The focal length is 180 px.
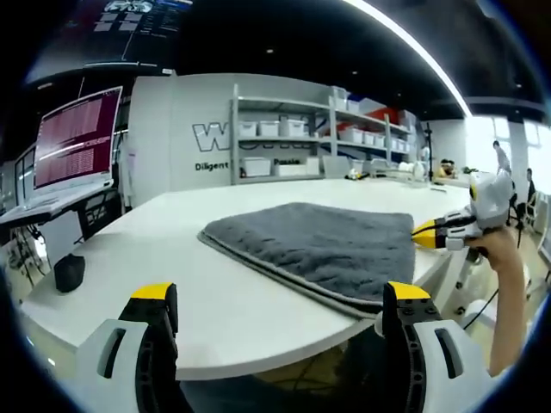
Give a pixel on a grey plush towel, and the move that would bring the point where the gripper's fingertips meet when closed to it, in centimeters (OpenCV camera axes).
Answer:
(327, 245), offset (7.3, 0.7, 13.0)

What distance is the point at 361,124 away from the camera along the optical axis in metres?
3.34

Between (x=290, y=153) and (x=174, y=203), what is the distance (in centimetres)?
270.0

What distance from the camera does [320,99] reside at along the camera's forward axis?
317.3 cm

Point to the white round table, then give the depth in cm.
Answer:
(215,301), 15.9 cm

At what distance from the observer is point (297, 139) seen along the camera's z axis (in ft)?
8.06

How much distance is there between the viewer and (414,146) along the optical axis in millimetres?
3691

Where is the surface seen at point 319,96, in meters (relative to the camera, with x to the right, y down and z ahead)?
(0.823, -2.203, 3.154)

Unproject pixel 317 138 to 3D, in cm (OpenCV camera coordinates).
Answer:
(58.3, -102.4, 262.3)

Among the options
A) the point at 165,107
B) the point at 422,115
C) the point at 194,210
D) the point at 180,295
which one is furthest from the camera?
the point at 422,115

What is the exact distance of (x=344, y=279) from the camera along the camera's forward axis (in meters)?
0.17

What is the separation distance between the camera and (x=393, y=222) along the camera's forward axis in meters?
0.32

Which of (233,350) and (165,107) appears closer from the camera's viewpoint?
(233,350)

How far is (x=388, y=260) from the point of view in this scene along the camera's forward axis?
19.5 cm

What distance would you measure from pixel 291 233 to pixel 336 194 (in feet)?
1.59

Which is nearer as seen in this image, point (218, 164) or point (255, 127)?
point (255, 127)

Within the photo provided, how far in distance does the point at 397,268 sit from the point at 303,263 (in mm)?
117

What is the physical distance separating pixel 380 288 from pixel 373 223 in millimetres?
203

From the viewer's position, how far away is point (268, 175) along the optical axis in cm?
268.2
